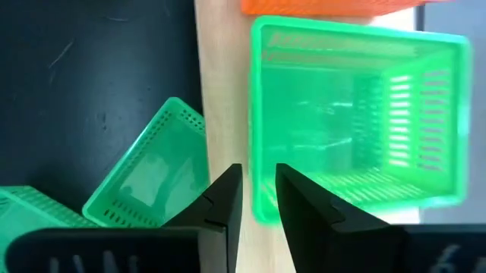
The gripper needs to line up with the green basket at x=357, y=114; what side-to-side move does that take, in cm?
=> 9.9 cm to the right, more or less.
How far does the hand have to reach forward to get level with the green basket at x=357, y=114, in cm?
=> About 13.4 cm, forward only.
